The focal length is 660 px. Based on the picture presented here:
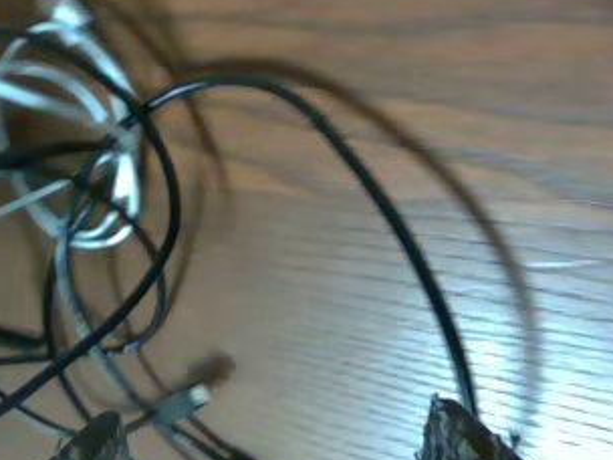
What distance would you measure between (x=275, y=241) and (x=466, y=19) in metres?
0.10

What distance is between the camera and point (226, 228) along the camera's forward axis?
244mm

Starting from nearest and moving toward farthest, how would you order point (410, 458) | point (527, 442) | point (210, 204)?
point (527, 442)
point (410, 458)
point (210, 204)

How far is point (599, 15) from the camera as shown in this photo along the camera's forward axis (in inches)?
6.53

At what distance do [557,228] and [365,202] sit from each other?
0.06 m

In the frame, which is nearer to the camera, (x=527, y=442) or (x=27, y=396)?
(x=527, y=442)

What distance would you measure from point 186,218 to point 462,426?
185 millimetres

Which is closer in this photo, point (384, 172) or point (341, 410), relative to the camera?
point (384, 172)

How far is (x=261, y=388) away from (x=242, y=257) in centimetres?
5.2

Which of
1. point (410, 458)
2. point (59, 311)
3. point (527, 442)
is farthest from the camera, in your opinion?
point (59, 311)

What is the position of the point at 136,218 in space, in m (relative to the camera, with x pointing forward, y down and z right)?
(0.268, -0.005, -0.071)

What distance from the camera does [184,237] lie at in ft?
0.84

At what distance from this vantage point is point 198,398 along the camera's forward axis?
10.54 inches

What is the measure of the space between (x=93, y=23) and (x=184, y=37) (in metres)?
0.05

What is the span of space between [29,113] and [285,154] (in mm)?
141

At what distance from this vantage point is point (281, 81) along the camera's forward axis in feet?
0.71

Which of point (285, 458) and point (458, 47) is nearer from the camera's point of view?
point (458, 47)

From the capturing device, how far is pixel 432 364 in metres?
0.21

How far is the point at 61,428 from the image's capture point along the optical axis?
33.3 cm

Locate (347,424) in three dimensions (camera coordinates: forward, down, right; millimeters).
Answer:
(233, 69, 14)

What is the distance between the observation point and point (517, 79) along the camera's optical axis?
0.18 meters

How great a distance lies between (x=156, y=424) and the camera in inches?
11.40

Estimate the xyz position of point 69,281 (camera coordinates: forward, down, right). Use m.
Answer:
(0.295, 0.024, -0.109)
